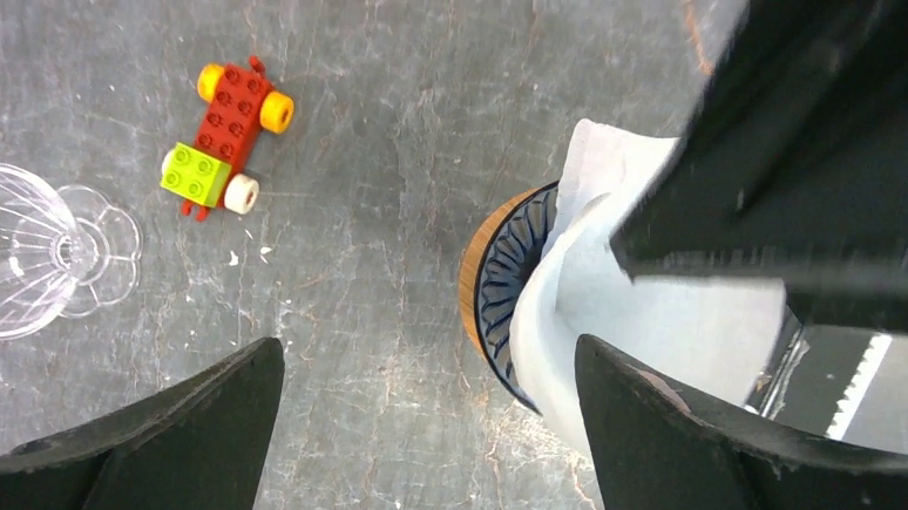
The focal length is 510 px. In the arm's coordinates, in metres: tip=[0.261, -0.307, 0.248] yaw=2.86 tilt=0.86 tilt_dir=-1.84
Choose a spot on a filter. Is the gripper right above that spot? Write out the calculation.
Filter: at (655, 323)
Going straight down, the gripper lands at: (436, 299)
Gap right in the image ≈ 0.075 m
Gap up in the image ≈ 0.004 m
Image right, in the arm's axes = (cos(yaw), sin(yaw)) = (cos(2.86), sin(2.86)) = (-0.961, 0.278)
Image up, in the arm's axes = (-sin(yaw), cos(yaw)) = (-0.278, -0.961)
Move = gap right × image right + gap up × image up = 0.075 × (-0.961, 0.278) + 0.004 × (-0.278, -0.961) = (-0.073, 0.017) m
New position = tip + move = (0.261, -0.307) + (-0.073, 0.017) = (0.188, -0.290) m
Length of the move = √((-0.073)² + 0.017²) = 0.075 m
Lined up (within 0.02 m)? 0.075 ≥ 0.02, so no
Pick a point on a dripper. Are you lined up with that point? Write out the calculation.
Dripper: at (501, 293)
Going straight down, the gripper lands at: (436, 299)
Gap right in the image ≈ 0.026 m
Gap up in the image ≈ 0.013 m
Image right, in the arm's axes = (cos(yaw), sin(yaw)) = (cos(2.86), sin(2.86)) = (-0.961, 0.278)
Image up, in the arm's axes = (-sin(yaw), cos(yaw)) = (-0.278, -0.961)
Move = gap right × image right + gap up × image up = 0.026 × (-0.961, 0.278) + 0.013 × (-0.278, -0.961) = (-0.029, -0.005) m
New position = tip + move = (0.261, -0.307) + (-0.029, -0.005) = (0.232, -0.312) m
Length of the move = √((-0.029)² + (-0.005)²) = 0.029 m
Lined up (within 0.02 m)? 0.029 ≥ 0.02, so no
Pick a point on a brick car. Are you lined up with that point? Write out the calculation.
Brick car: at (227, 134)
Going straight down, the gripper lands at: (436, 299)
Gap right in the image ≈ -0.143 m
Gap up in the image ≈ 0.118 m
Image right, in the arm's axes = (cos(yaw), sin(yaw)) = (cos(2.86), sin(2.86)) = (-0.961, 0.278)
Image up, in the arm's axes = (-sin(yaw), cos(yaw)) = (-0.278, -0.961)
Move = gap right × image right + gap up × image up = -0.143 × (-0.961, 0.278) + 0.118 × (-0.278, -0.961) = (0.105, -0.153) m
New position = tip + move = (0.261, -0.307) + (0.105, -0.153) = (0.366, -0.460) m
Length of the move = √(0.105² + (-0.153)²) = 0.186 m
Lined up (within 0.02 m)? 0.186 ≥ 0.02, so no
